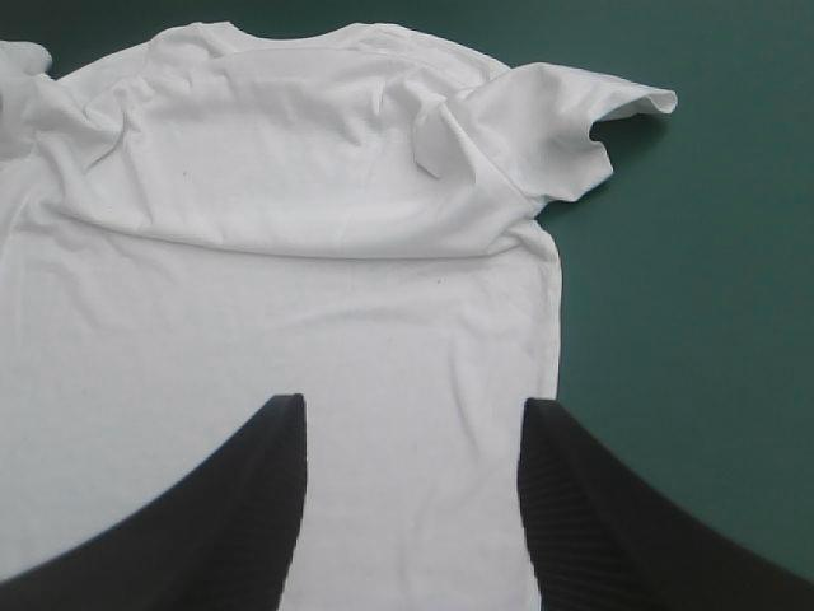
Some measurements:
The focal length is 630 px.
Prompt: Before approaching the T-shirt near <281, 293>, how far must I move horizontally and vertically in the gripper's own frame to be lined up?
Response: left 100mm and down 113mm

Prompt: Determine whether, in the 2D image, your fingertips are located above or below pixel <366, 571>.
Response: above

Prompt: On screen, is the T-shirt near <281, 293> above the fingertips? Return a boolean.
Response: true

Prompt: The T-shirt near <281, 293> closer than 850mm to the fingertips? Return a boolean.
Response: true

